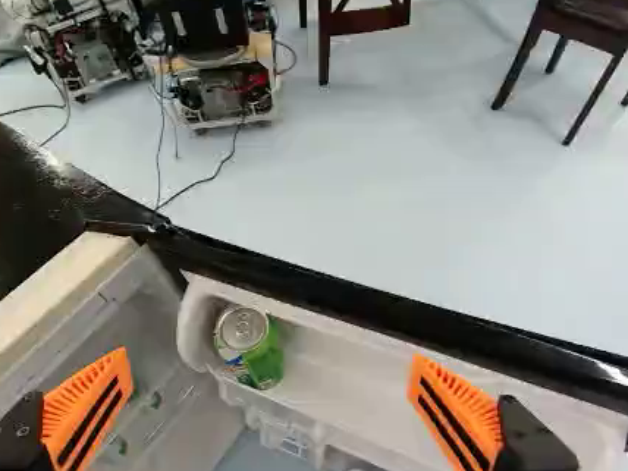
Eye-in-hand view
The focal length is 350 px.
Which of the spot at pixel (82,405) and the green can at pixel (256,357) is at the greater distance from the camera?
=> green can at pixel (256,357)
Who is nearer to the camera, the spot at pixel (53,184) or the spot at pixel (427,91)?
=> spot at pixel (53,184)
Looking at this photo, what's the depth of the spot at pixel (486,286), in metres?
=> 1.226
How far back from the spot at pixel (446,322) is the spot at pixel (364,267) along the optical axis, in metres?
=> 1.013
